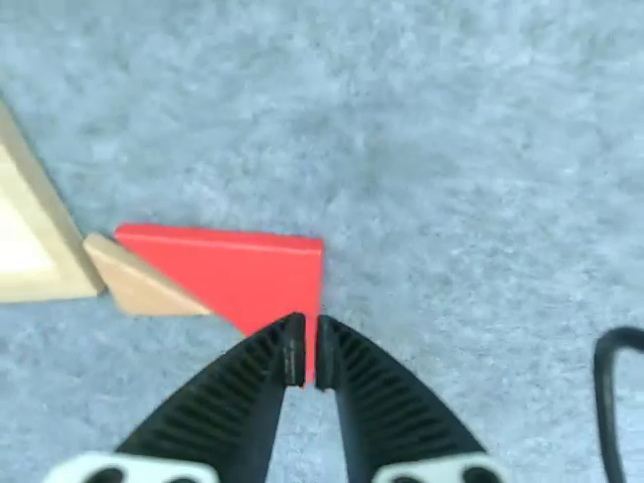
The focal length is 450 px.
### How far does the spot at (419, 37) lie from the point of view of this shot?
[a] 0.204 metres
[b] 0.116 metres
b

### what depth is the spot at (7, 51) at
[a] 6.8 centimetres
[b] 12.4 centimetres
b

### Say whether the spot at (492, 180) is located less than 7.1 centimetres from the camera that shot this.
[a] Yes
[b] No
b

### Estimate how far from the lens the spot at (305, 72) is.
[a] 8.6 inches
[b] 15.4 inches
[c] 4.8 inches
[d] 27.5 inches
c

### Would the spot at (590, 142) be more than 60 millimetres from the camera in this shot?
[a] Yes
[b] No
a

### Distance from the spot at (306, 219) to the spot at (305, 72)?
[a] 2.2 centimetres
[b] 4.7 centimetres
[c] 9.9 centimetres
b

